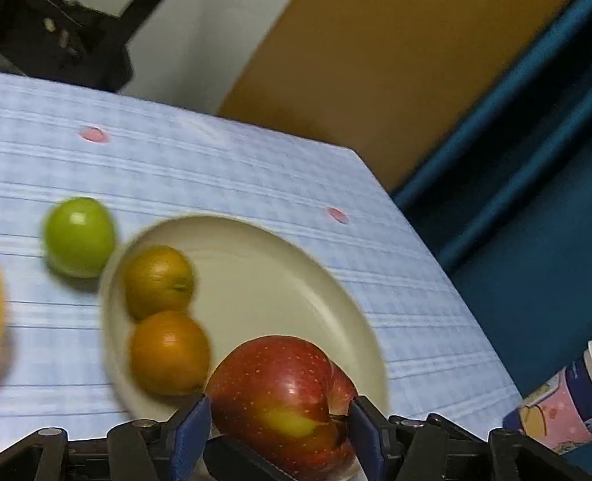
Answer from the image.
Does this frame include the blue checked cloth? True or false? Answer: True.
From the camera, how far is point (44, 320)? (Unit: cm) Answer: 19.6 centimetres.
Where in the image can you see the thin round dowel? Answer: No thin round dowel in view, so I can't say.
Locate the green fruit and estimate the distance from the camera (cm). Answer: (79, 235), 20.5 centimetres
